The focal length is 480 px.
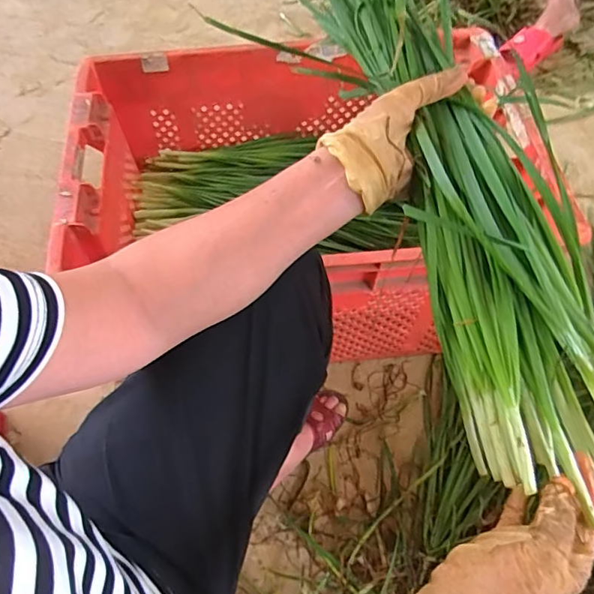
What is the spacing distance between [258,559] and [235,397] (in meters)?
0.391

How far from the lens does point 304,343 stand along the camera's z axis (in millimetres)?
399

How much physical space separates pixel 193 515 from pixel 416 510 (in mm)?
434

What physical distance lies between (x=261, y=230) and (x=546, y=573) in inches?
11.00

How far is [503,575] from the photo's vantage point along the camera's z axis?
29.3 centimetres

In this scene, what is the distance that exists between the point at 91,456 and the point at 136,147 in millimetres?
634

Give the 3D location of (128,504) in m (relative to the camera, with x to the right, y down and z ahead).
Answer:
(-0.138, 0.170, 0.366)

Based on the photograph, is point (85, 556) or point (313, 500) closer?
point (85, 556)

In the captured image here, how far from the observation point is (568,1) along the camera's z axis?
48.08 inches

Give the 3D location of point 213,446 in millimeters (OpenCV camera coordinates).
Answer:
(-69, 123, 377)

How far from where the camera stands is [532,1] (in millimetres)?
1422

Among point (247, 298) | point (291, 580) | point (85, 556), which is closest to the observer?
point (85, 556)

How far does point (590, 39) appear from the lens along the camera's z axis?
132.3cm

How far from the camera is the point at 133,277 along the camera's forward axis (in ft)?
1.118

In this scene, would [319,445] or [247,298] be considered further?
[319,445]

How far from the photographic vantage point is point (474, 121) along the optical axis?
0.379 meters

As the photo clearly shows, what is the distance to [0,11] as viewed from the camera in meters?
1.355

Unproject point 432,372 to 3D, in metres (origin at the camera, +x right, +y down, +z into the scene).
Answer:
(0.220, 0.131, 0.820)

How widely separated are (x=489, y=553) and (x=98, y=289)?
315 mm

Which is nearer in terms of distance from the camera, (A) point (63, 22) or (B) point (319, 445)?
(B) point (319, 445)

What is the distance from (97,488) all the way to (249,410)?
0.142 metres

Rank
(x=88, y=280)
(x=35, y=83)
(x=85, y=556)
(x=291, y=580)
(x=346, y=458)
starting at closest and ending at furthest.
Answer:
(x=85, y=556), (x=88, y=280), (x=291, y=580), (x=346, y=458), (x=35, y=83)

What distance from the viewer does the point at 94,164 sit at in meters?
0.631
